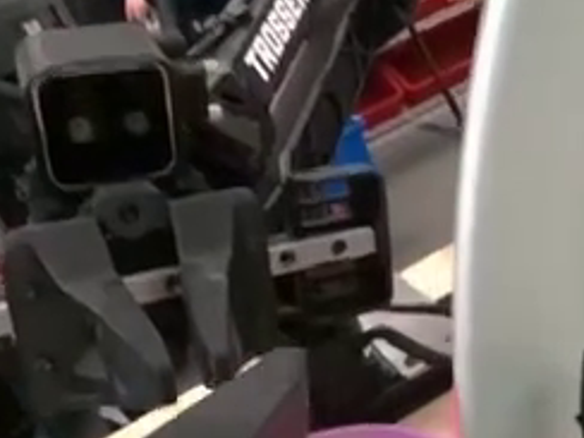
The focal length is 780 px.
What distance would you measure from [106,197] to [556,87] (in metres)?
0.187

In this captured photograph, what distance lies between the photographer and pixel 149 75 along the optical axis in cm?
26.7

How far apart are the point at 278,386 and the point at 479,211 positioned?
0.033m

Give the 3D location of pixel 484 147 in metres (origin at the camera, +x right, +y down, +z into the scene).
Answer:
(0.024, -0.009, 0.095)

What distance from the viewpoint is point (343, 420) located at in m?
0.447

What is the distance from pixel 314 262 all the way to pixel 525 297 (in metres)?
0.192

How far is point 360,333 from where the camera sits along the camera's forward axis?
46.2 centimetres

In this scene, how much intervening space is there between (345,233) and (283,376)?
0.205m

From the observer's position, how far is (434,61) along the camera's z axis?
3439 mm

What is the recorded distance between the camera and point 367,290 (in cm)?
31.1

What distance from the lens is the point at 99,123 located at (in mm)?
267

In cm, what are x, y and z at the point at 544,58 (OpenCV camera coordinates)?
(3.3, -2.1, 9.6)

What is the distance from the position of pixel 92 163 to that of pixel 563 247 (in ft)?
0.640

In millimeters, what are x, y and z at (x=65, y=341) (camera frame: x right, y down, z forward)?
(-64, 35, 227)

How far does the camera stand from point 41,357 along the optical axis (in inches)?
8.99

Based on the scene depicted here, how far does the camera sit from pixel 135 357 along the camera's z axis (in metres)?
0.211

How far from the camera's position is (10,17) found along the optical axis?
0.307 m
